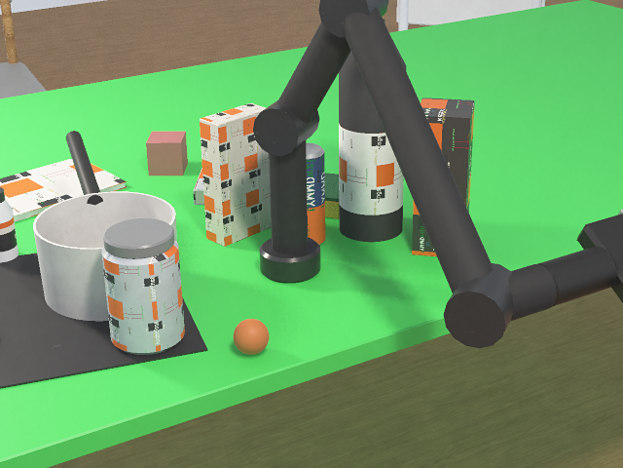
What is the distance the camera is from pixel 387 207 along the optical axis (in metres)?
1.44

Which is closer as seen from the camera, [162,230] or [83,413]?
[83,413]

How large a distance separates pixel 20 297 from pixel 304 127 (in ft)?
1.33

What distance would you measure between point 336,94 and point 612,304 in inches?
41.27

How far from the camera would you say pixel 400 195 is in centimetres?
145.3

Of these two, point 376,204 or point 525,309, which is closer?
point 525,309

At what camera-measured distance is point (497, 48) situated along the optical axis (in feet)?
7.67

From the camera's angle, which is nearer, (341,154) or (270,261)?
(270,261)

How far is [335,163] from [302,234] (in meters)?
0.40

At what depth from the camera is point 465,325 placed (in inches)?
39.64

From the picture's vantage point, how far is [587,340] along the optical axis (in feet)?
8.32

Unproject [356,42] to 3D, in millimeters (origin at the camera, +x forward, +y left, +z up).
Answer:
(1162, -49, 206)

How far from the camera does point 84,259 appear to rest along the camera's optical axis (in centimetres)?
123.1

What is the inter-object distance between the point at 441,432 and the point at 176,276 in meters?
1.17

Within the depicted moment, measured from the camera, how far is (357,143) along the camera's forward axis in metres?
1.40

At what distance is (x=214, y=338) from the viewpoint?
48.43 inches

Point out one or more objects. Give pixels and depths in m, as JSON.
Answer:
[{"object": "ball", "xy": [251, 336], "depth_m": 1.174}, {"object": "block", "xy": [166, 153], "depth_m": 1.673}]

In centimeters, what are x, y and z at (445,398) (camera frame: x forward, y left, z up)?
(232.6, -28.9, -35.4)
